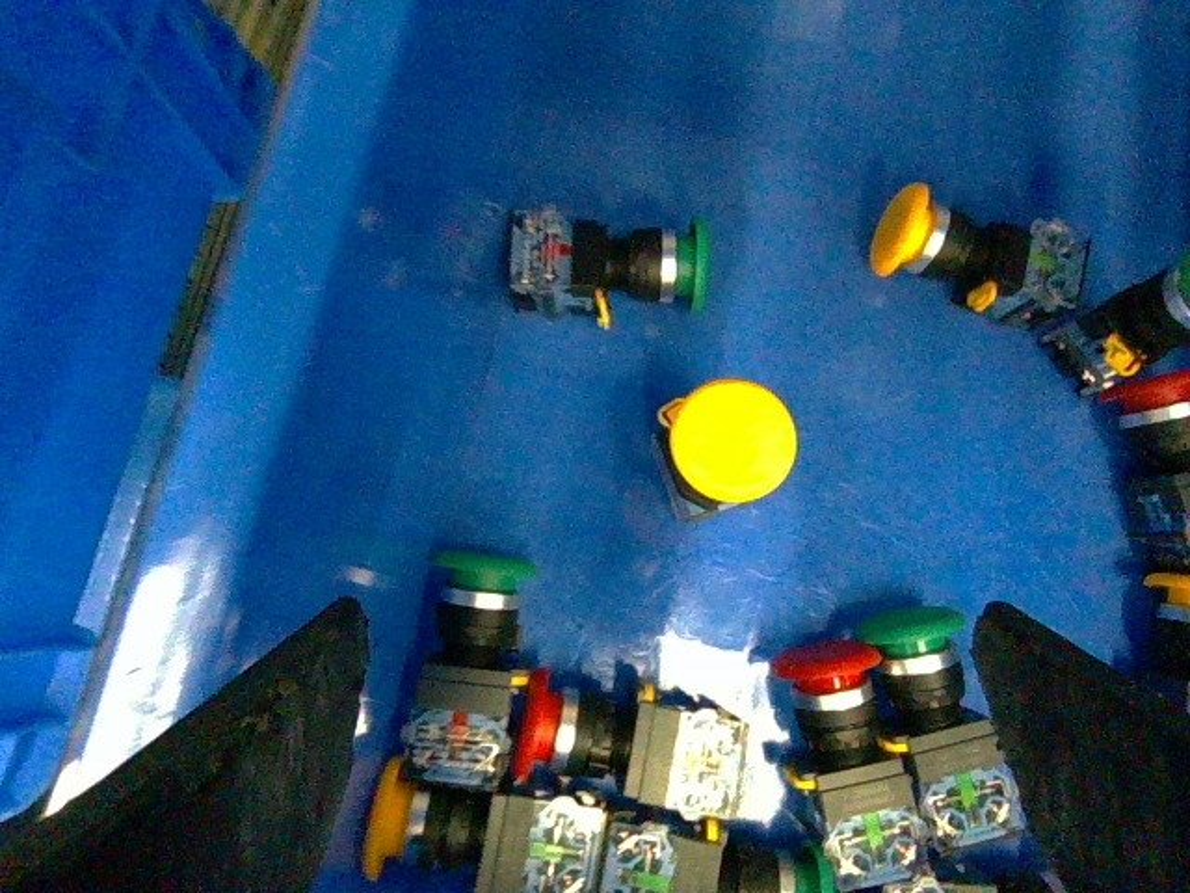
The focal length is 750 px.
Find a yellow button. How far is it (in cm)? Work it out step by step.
Position in the image: (733, 443)
Opposite edges: (668, 441), (796, 441)
Span in pixels = 796 - 668 = 128 px
Real span: about 3.6 cm
Depth = focal length * real span / span in pixels = 750 * 3.6 / 128 = 21.1 cm
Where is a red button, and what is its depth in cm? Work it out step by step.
Position in the image: (826, 663)
Opposite edges: (775, 676), (881, 658)
Span in pixels = sqrt((881 - 775)^2 + (676 - 658)^2) = 108 px
Real span: about 3.4 cm
Depth = focal length * real span / span in pixels = 750 * 3.4 / 108 = 23.6 cm
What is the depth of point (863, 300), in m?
0.292
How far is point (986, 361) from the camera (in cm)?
29.0
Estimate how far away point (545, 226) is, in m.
0.266
